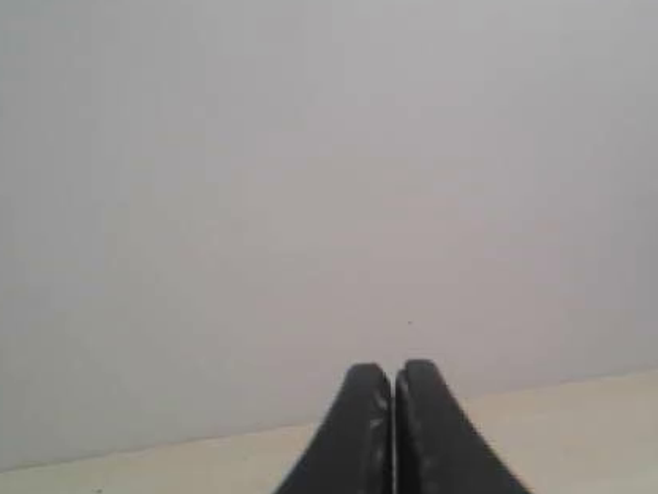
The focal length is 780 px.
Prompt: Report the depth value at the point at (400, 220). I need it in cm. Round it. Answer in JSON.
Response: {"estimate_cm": 67}

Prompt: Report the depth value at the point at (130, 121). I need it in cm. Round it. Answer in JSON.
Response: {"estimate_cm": 63}

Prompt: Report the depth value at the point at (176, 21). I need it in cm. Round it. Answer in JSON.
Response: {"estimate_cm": 60}

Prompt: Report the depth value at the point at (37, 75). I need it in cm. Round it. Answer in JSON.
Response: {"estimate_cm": 61}

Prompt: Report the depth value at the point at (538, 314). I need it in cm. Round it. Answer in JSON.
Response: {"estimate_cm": 71}

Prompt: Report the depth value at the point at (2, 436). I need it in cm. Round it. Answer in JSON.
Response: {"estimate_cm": 70}

